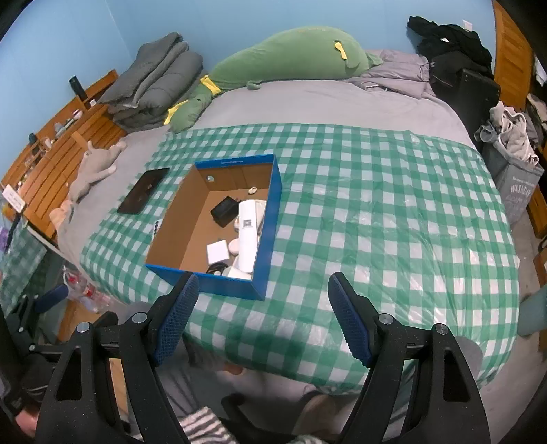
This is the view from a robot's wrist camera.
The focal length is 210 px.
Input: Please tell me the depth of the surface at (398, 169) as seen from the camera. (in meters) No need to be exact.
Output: 0.51 meters
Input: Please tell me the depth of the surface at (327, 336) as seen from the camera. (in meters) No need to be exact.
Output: 0.33 meters
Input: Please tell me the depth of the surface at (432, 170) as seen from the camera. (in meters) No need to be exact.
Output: 0.48 meters
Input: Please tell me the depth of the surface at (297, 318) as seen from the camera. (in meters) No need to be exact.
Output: 0.36 meters
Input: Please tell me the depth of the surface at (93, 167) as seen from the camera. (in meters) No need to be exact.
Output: 0.86 meters
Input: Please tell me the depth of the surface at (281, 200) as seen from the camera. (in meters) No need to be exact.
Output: 0.54 meters
